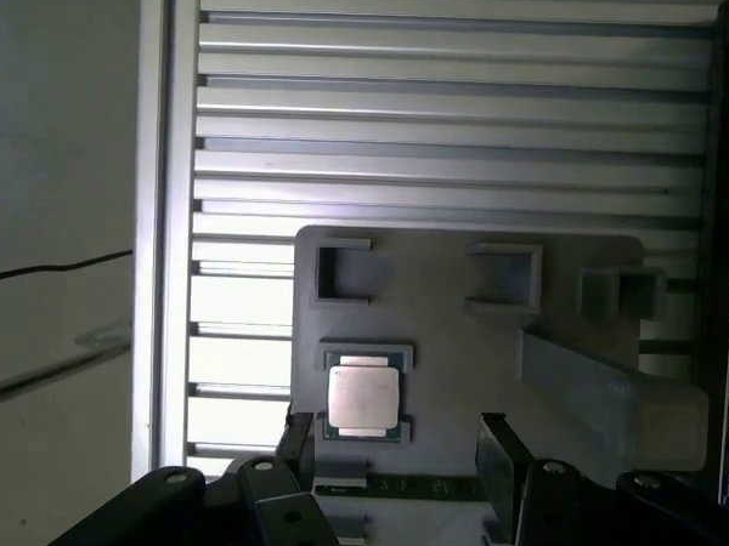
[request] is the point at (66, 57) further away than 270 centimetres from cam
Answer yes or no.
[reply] no
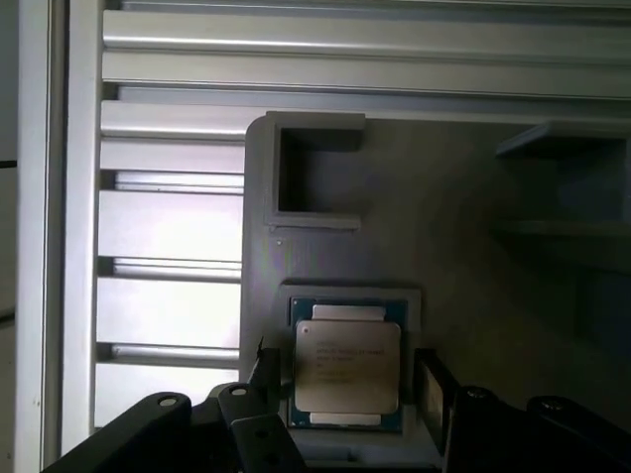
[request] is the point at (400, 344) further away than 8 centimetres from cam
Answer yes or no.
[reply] yes
